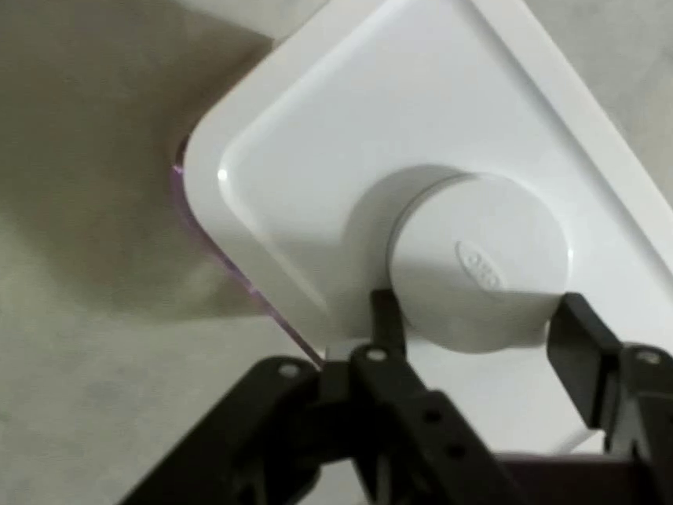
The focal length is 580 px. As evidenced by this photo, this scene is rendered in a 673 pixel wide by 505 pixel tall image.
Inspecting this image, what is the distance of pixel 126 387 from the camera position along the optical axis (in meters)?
0.333

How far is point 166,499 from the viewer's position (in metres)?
0.085

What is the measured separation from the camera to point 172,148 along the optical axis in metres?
0.308

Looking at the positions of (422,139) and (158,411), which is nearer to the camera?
(422,139)

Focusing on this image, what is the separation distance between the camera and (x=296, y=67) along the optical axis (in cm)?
15.3

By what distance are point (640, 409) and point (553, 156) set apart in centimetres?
8.3

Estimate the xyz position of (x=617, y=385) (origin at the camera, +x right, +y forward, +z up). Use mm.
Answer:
(60, 118, -28)

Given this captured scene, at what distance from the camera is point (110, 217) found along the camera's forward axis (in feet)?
1.009

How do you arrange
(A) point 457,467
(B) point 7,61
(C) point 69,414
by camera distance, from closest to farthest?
(A) point 457,467 < (B) point 7,61 < (C) point 69,414

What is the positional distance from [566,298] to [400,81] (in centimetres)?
7.4

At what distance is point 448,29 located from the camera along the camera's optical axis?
15.0cm

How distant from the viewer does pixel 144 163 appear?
1.004ft

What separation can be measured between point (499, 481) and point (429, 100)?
0.347ft

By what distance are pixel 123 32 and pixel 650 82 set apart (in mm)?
343

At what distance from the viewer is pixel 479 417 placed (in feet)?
0.584

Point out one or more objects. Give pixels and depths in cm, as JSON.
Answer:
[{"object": "lid", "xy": [376, 126], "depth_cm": 15.6}]

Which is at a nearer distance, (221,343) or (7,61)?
(7,61)

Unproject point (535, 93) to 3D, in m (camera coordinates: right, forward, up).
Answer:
(0.054, 0.154, 0.043)
